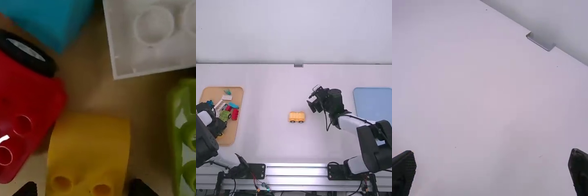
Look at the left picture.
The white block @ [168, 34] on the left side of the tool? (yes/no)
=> no
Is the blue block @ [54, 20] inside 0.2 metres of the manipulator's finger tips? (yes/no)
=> yes
